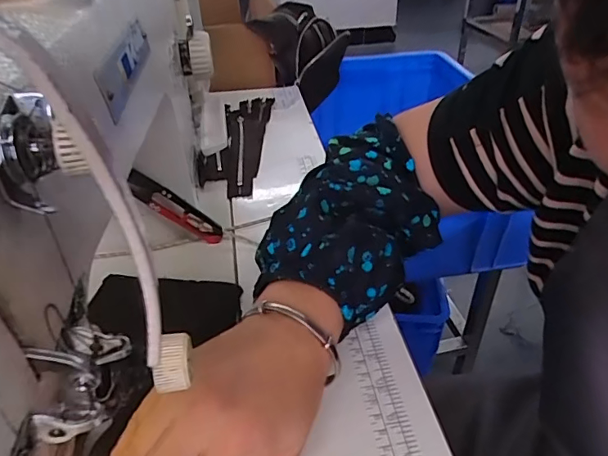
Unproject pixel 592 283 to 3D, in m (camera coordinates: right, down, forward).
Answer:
(0.170, 0.033, 0.284)

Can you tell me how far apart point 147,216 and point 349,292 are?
0.196m

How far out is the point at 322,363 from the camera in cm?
27.2

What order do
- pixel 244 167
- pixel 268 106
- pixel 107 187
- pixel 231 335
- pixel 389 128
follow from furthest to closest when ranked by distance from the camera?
1. pixel 268 106
2. pixel 244 167
3. pixel 389 128
4. pixel 231 335
5. pixel 107 187

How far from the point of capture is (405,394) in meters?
0.305

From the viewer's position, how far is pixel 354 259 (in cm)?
30.9

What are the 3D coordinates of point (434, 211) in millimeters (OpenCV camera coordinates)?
(106, -13, 391)

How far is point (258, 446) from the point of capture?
0.221 meters

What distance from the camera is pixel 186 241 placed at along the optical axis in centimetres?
42.8

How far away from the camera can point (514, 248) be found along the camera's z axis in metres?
0.753

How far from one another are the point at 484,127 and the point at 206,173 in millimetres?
288

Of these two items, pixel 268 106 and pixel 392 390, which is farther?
pixel 268 106

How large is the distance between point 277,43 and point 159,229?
39.1 centimetres

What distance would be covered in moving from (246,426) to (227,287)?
15.9cm

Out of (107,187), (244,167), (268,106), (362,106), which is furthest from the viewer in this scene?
(362,106)

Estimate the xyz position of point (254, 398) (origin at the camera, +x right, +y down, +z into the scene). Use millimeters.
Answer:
(-24, 82, 233)

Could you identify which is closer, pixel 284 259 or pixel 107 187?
pixel 107 187

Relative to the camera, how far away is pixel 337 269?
304mm

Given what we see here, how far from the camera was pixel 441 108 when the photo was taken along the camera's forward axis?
376 millimetres

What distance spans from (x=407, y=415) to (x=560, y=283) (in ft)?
0.432

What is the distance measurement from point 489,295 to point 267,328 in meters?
0.835

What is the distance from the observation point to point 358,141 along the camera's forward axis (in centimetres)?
38.6

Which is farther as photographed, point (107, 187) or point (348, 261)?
point (348, 261)
